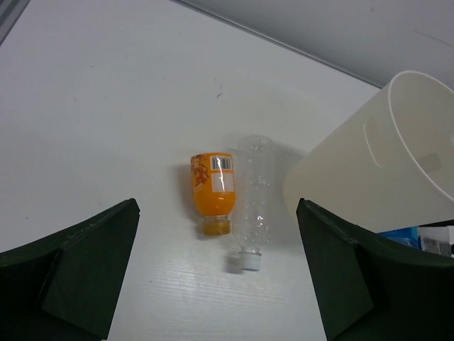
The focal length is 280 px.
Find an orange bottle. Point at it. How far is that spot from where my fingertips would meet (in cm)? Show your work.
Where the fingertips would meet: at (217, 205), depth ~ 14.9 cm
Orange bottle: at (211, 168), depth ~ 38.3 cm
Ahead = object depth - fingertip depth = 38.3 - 14.9 = 23.4 cm
Right of the fingertips ~ -1.8 cm
Down from the fingertips ~ -2.1 cm
Distance = sqrt(ahead**2 + right**2 + down**2) = sqrt(23.4**2 + (-1.8)**2 + (-2.1)**2) = 23.6 cm
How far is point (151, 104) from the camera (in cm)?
46.5
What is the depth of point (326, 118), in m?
0.614
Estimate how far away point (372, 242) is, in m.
0.086
